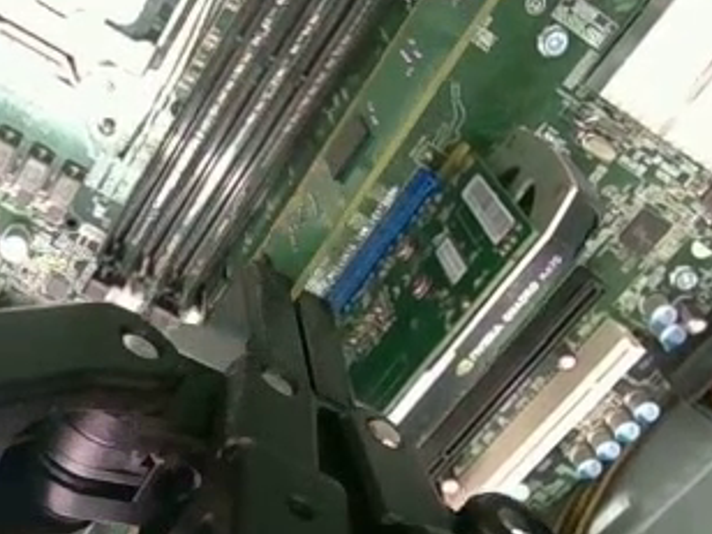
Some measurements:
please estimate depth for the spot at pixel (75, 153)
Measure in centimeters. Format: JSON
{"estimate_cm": 26.1}
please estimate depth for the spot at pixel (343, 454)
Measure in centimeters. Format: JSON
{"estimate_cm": 12.6}
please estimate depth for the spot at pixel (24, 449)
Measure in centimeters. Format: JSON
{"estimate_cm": 10.7}
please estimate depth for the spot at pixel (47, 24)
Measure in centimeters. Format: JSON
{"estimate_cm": 24.0}
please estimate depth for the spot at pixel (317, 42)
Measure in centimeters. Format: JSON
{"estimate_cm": 25.4}
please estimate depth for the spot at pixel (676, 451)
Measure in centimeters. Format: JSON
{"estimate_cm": 31.5}
